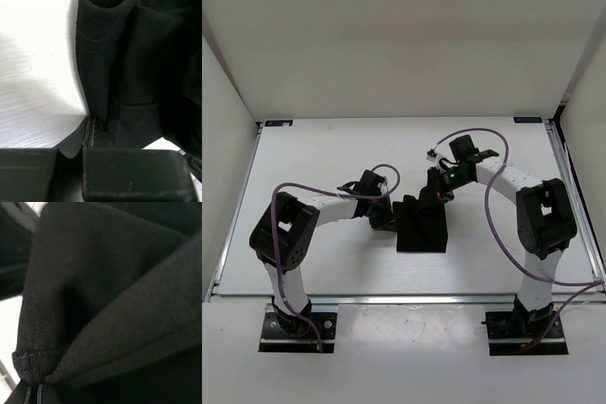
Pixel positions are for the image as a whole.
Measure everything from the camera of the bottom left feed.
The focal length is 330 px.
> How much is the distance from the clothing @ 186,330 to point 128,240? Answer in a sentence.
A string stretched from the clothing @ 186,330 to point 128,240 would measure 4.7 centimetres.
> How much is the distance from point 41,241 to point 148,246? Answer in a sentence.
A string stretched from point 41,241 to point 148,246 would measure 4.8 centimetres.
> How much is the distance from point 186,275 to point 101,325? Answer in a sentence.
A string stretched from point 186,275 to point 101,325 would measure 3.8 centimetres.
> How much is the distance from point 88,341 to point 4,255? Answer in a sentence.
A string stretched from point 88,341 to point 4,255 would measure 10.1 centimetres.
